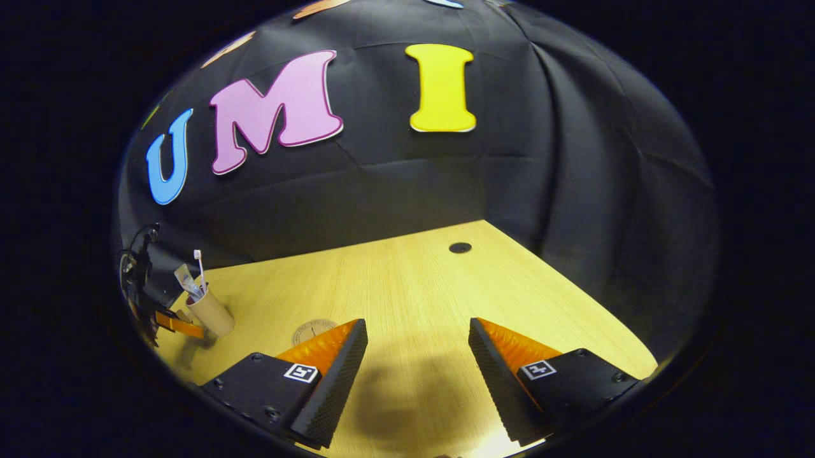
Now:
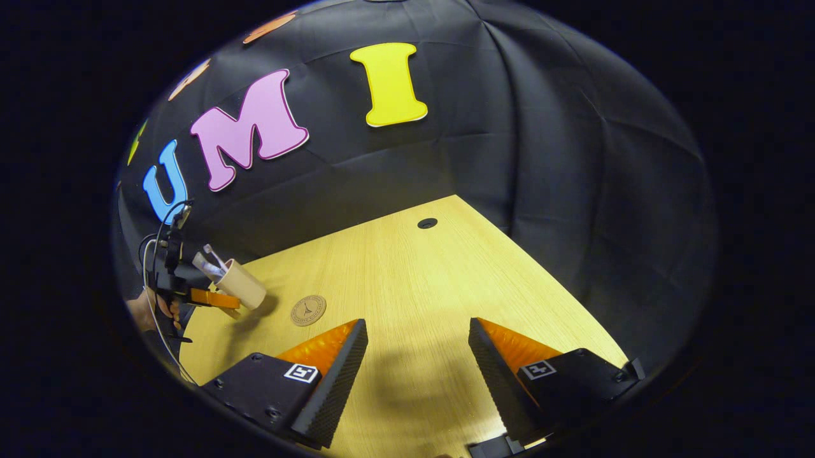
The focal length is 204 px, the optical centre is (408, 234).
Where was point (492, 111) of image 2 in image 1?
[534, 135]
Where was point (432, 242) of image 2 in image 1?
[471, 269]
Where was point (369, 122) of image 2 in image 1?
[413, 125]
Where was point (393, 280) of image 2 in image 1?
[430, 312]
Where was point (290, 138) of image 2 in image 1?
[319, 127]
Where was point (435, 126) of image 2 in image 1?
[480, 143]
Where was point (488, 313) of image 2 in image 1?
hidden
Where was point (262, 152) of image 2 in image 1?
[283, 138]
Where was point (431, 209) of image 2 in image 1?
[461, 231]
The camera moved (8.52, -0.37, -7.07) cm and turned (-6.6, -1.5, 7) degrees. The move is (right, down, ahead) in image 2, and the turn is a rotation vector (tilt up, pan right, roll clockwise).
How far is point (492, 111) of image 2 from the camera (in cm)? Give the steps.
In image 1: (534, 135)
Lens distortion: too large to triangulate
Depth: about 47.0 cm
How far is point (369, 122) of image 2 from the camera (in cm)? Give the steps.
In image 1: (413, 125)
Lens distortion: too large to triangulate
Depth: about 45.0 cm
